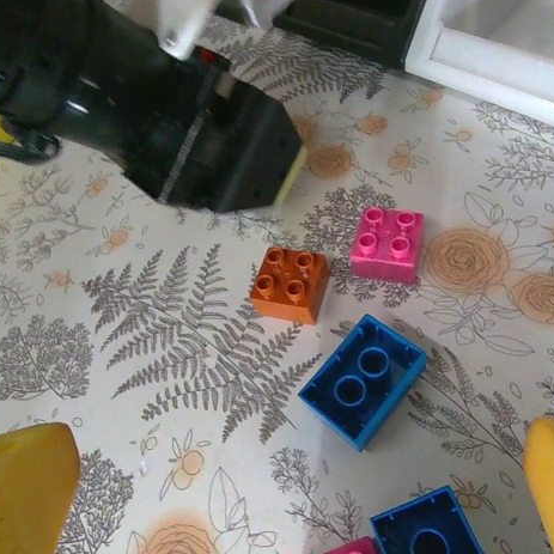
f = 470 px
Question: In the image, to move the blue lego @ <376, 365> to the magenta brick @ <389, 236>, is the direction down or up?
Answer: Up.

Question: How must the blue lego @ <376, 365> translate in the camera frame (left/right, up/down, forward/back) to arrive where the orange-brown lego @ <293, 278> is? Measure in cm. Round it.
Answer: 4 cm left, 4 cm up and 3 cm forward.

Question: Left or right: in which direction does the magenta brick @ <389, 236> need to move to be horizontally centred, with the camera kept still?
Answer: Left.

